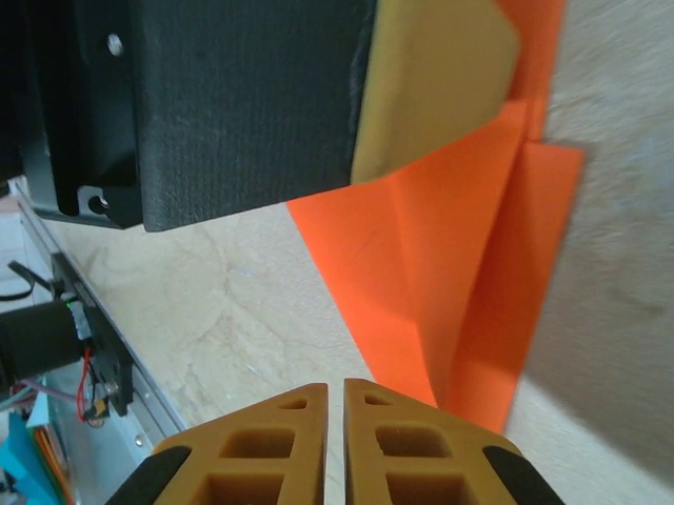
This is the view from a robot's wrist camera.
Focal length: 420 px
Am I right that the point at (91, 418) is closer to the camera than the point at (513, 230), or not? True or false?
False

Is the paper plane at pixel (463, 285) less than 20 centimeters out from the lens? True or false?
True

Depth of the point at (579, 413) from the viewer in centimetres? Leave out the unit.
9.1

Give me the range from the camera to the point at (521, 282). In centimetres, please. Leave out the unit.
9.5

Estimate depth: the point at (434, 126). In centimetres, please. Leave out the unit.
6.8

Tell me the distance from the camera to the point at (133, 142). In centimetres, please. Leave out the unit.
7.1

